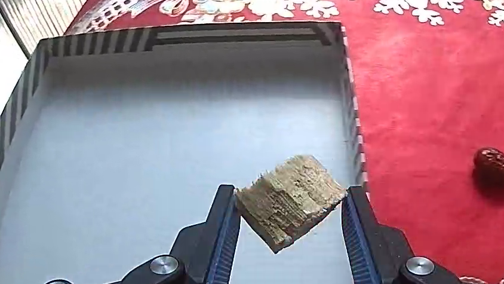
compared to the beige chunk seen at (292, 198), is the white tray seen at (119, 155) closer to or farther from the camera?
Farther.

To reach where the red flowered cloth seen at (448, 42) sits, must the beige chunk move closer to the camera or farther from the camera?
Farther.

I need the red flowered cloth seen at (448, 42) at the white tray seen at (119, 155). Do I move it left or right in the picture?
Left.

